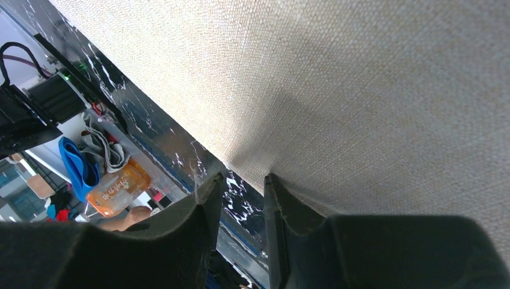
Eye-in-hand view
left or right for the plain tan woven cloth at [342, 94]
Right, no doubt.

